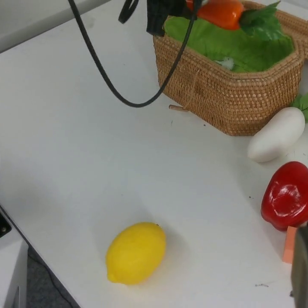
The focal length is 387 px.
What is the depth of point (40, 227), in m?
0.594
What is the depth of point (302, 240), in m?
0.101
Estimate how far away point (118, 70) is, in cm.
85.2
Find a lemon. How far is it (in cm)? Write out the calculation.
Pixel: (136, 252)
Edge pixels: (135, 224), (135, 284)
Size in pixels = 284 − 224 = 60 px
True size ≈ 7.5 cm
Distance = focal length × true size ÷ size in pixels = 387 × 7.5 ÷ 60 = 48.4 cm
